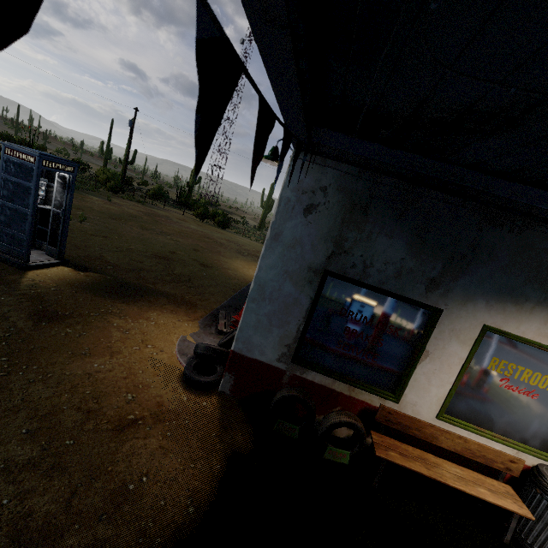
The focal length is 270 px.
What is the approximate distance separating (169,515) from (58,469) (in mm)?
1231

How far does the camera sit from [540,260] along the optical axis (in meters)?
3.55

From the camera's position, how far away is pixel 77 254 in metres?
8.53

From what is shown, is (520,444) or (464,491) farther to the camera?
(520,444)

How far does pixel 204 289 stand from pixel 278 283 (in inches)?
217

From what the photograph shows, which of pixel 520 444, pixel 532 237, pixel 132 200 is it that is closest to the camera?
pixel 532 237

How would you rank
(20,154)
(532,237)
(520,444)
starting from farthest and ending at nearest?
(20,154) → (520,444) → (532,237)

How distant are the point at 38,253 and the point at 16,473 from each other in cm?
643

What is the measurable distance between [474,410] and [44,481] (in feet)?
17.6

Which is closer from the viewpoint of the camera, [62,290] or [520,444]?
[520,444]

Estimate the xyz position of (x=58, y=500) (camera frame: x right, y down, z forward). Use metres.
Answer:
(-2.00, 2.10, 2.54)

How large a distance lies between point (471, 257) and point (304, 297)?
7.60 feet

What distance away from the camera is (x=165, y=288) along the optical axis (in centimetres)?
817

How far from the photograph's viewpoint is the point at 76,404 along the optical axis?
351 cm

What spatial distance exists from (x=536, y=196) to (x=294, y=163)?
124 inches

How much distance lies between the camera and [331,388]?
432 centimetres

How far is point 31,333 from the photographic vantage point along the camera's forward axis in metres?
4.54

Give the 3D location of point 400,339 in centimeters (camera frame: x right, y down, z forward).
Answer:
(188, 97, 407)

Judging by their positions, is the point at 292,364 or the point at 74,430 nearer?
the point at 74,430

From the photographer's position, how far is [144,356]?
4.87 m

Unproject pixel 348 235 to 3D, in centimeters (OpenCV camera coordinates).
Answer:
(107, -54, 391)

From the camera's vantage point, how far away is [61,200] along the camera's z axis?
22.9 ft

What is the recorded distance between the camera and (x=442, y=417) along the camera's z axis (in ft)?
13.4
